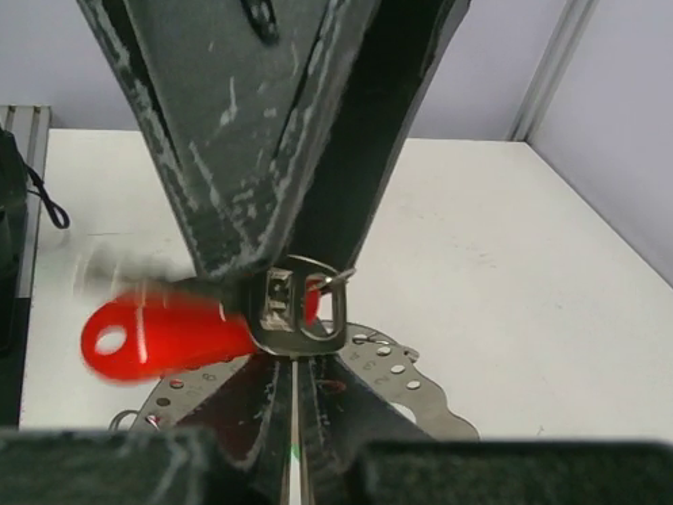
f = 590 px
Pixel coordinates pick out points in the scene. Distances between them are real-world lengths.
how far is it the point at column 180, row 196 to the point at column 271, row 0 About 30 millimetres, straight-line.
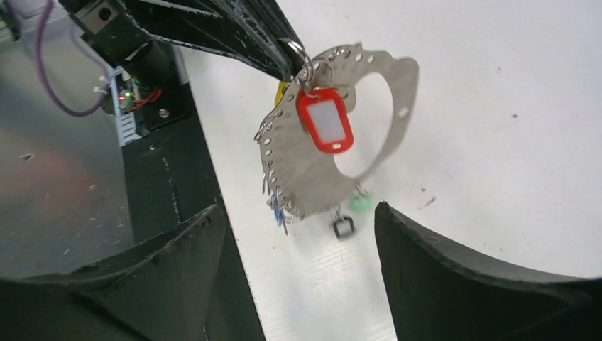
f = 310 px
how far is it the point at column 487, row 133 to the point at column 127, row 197 About 484 millimetres, straight-line.
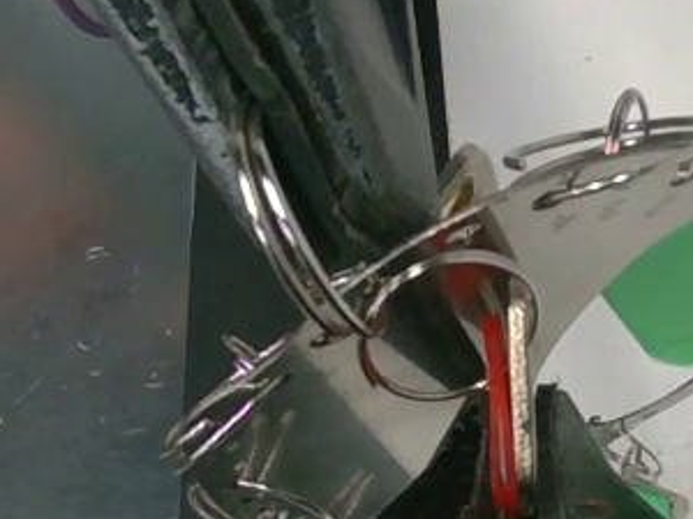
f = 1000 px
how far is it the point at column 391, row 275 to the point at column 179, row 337 About 376 millimetres, straight-line.
